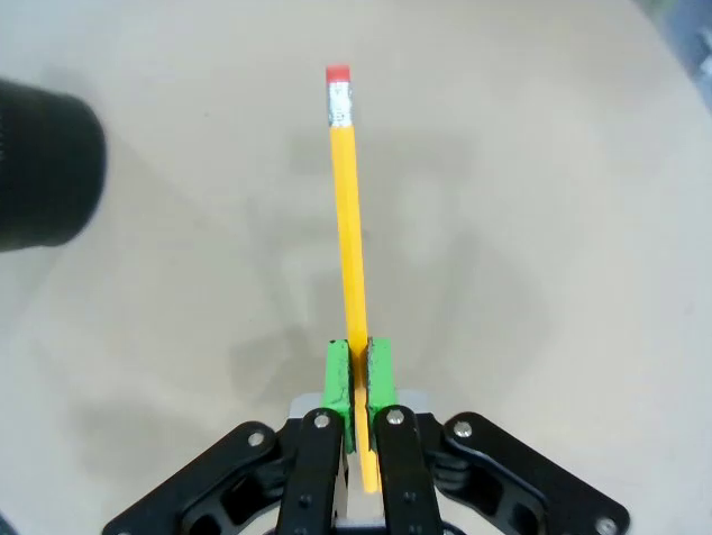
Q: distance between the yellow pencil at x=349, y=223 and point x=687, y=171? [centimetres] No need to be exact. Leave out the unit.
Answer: 20
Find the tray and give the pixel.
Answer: No tray in this image.
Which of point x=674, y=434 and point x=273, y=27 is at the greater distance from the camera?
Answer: point x=674, y=434
